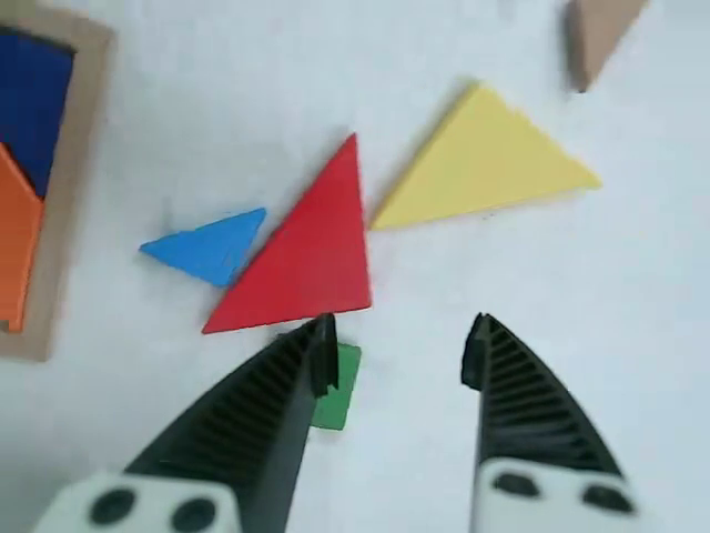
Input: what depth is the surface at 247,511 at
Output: 7.4 cm
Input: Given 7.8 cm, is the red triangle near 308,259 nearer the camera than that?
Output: no
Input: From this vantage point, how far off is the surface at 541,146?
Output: 19.3 cm
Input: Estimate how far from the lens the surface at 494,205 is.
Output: 19.8 cm
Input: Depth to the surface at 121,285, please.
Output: 19.5 cm
